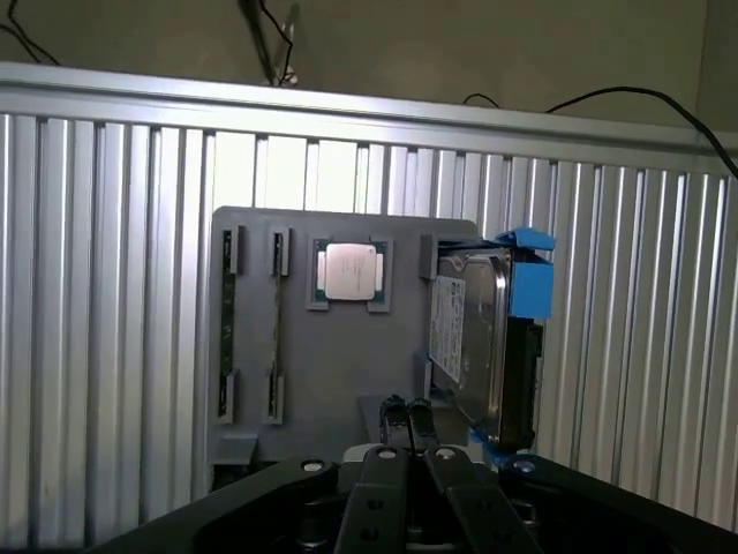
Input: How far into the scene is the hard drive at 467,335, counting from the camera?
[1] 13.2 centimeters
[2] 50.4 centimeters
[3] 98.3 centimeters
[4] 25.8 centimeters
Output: 4
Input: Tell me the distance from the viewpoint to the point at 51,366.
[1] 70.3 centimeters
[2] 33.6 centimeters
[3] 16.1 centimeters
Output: 2
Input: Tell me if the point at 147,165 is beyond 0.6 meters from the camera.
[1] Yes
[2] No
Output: 2
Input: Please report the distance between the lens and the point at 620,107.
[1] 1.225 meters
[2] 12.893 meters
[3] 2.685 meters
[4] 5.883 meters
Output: 1
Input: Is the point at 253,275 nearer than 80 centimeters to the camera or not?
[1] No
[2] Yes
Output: 2
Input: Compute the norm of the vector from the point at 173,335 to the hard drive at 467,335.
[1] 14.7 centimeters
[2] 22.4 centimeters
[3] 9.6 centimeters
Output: 2
